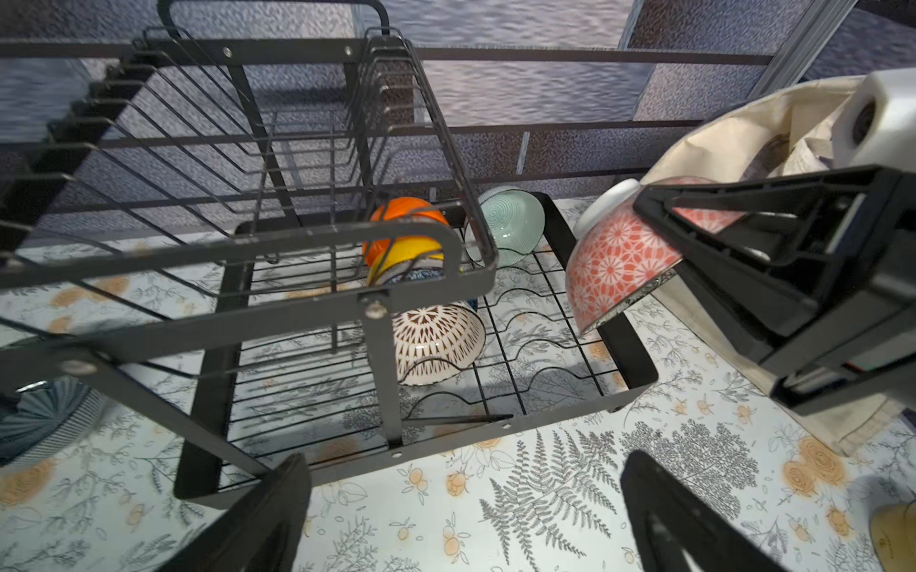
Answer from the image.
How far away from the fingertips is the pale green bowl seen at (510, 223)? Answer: Estimated at 36.4 centimetres.
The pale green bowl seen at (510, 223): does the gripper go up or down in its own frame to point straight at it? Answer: In the end effector's frame, the vertical direction toward the pale green bowl seen at (510, 223) is down.
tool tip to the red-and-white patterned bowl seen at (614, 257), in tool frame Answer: 7.2 centimetres right, 2.9 centimetres up and 8.1 centimetres forward in the hand's frame.
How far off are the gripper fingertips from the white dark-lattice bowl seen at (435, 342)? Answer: Around 26.4 centimetres, I'd say.
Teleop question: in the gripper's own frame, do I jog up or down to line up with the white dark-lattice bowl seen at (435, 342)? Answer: In the gripper frame, pointing straight at the white dark-lattice bowl seen at (435, 342) requires the gripper to move down.
